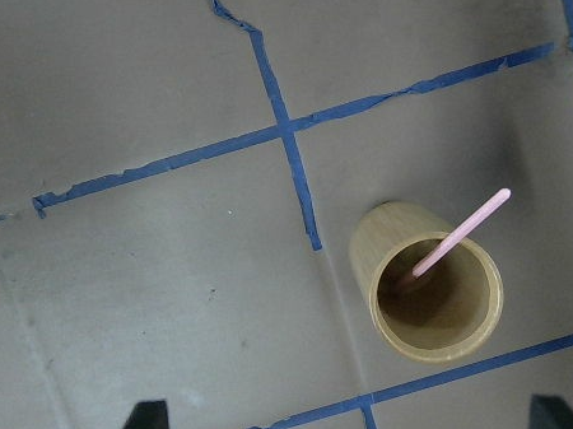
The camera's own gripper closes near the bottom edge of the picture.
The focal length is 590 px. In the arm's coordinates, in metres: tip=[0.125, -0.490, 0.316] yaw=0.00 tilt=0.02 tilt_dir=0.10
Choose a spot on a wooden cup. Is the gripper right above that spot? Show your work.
Wooden cup: at (436, 322)
Going straight down, the gripper lands at: (312, 234)
Error right in the picture ≈ 0.082 m
Error up in the picture ≈ -0.051 m
Picture right, in the arm's axes = (cos(yaw), sin(yaw)) = (cos(0.00), sin(0.00)) = (1.000, 0.000)
Picture up, in the arm's axes = (-sin(yaw), cos(yaw)) = (0.000, 1.000)
Move = error right * picture right + error up * picture up = 0.082 * (1.000, 0.000) + (-0.051) * (0.000, 1.000) = (0.082, -0.051) m
Goal = tip + move = (0.125, -0.490) + (0.082, -0.051) = (0.207, -0.541) m
Length of the move = sqrt(0.082^2 + (-0.051)^2) = 0.097 m
Lined up (within 0.02 m)? 0.097 >= 0.02, so no
